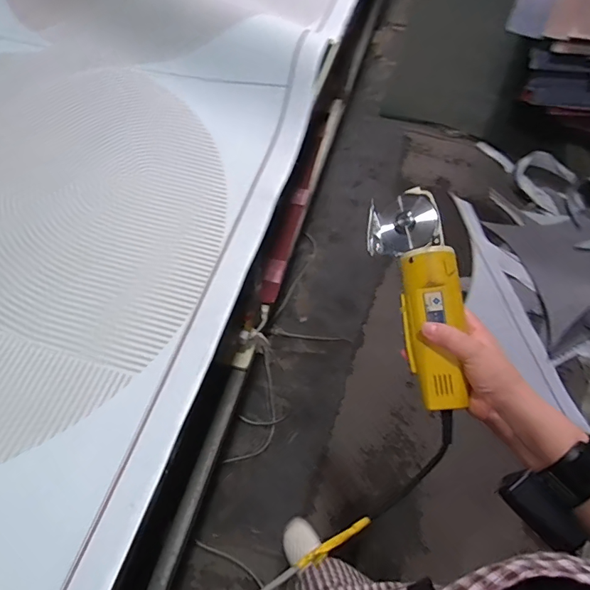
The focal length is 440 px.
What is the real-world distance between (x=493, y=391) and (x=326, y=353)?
1065 mm

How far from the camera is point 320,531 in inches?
48.23

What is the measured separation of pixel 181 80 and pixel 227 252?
49.5 cm

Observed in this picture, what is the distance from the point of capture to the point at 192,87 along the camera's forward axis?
3.290ft

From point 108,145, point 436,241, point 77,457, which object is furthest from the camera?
point 108,145

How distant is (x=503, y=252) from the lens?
1713 mm

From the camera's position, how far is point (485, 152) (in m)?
1.977

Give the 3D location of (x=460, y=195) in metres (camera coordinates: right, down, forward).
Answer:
(0.687, -0.412, 1.833)

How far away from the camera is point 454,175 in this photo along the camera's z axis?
1866 millimetres

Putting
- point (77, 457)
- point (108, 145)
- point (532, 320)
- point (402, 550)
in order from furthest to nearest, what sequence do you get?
point (532, 320) → point (402, 550) → point (108, 145) → point (77, 457)

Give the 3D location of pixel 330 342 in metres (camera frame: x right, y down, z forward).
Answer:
(0.120, 0.161, 1.498)

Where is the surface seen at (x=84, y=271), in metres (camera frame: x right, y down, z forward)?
(-0.386, -0.044, 0.807)

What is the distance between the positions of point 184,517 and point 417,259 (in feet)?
2.649

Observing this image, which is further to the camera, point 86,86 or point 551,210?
point 551,210

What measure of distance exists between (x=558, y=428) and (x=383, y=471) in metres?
0.988

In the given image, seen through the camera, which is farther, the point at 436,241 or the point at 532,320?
the point at 532,320

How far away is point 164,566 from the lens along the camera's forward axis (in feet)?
2.979

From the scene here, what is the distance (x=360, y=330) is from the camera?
1537 millimetres

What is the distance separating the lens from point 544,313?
1597 millimetres

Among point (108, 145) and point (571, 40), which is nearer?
point (108, 145)

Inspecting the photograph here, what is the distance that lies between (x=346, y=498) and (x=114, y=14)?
1404 millimetres

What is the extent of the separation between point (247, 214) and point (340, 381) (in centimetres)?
79.1

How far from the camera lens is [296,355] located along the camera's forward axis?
1464 mm
